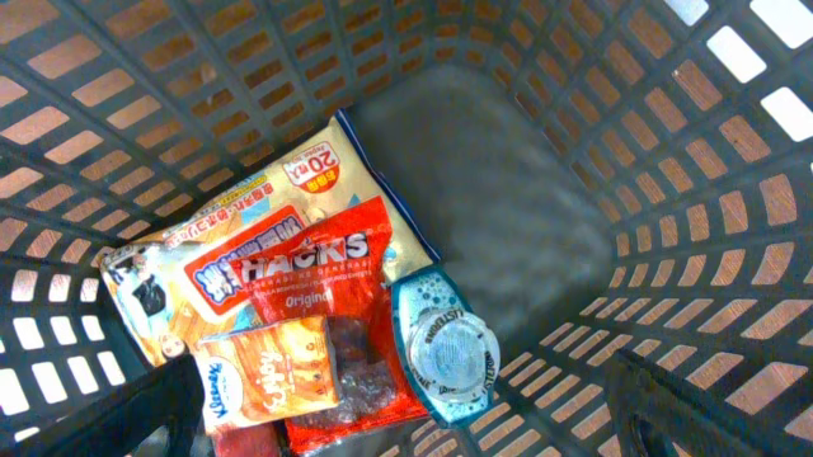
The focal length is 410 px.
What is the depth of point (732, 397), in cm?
13.4
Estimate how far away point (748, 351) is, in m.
0.150
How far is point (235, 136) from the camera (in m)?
0.283
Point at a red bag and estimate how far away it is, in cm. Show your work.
Position in the image: (314, 277)
Edges: (306, 229), (372, 429)
Apparent size = √((372 − 306)² + (429 − 229)²) = 211 px
Physical size ≈ 13.9 cm
Distance = focal length × physical size / apparent size = 410 × 13.9 / 211 = 27.0 cm
